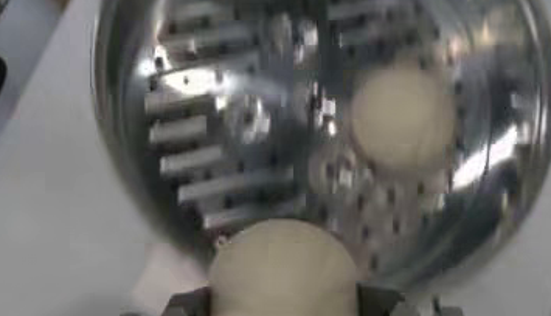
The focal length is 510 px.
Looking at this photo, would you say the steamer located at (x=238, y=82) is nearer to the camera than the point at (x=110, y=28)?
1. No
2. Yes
1
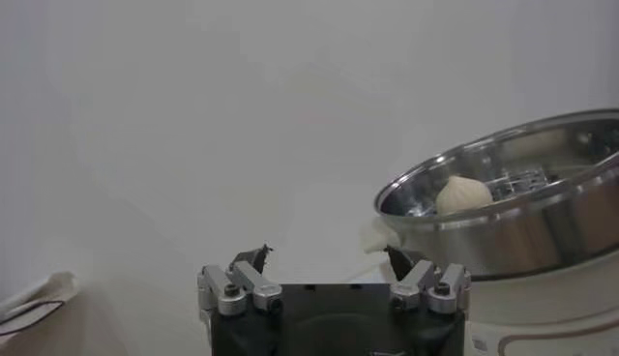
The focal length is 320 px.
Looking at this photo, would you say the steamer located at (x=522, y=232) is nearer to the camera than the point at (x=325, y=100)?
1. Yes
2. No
1
